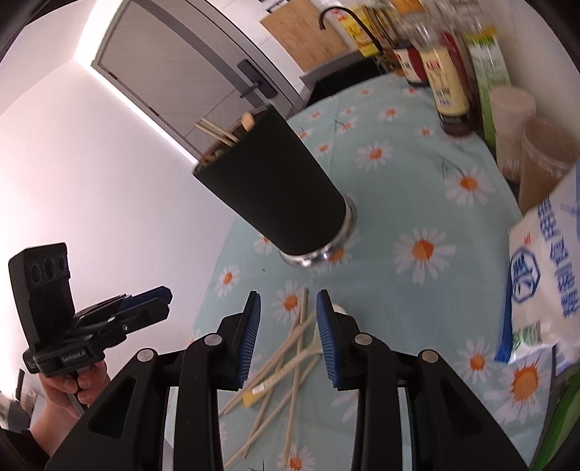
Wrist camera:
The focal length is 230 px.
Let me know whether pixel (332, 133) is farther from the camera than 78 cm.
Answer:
no
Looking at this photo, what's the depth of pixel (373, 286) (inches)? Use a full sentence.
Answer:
From the lens, pixel (373, 286) is about 8.0 in away.
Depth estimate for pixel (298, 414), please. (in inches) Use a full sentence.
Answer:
Along the camera's viewing axis, pixel (298, 414) is 6.4 in out.
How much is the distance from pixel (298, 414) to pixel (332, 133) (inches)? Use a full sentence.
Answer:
The distance from pixel (298, 414) to pixel (332, 133) is 18.9 in.
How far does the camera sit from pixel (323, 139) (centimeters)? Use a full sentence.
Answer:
From the lens, pixel (323, 139) is about 44.4 cm away.
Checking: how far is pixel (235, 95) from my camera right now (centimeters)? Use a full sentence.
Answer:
In camera coordinates, pixel (235, 95) has a depth of 111.2 cm.
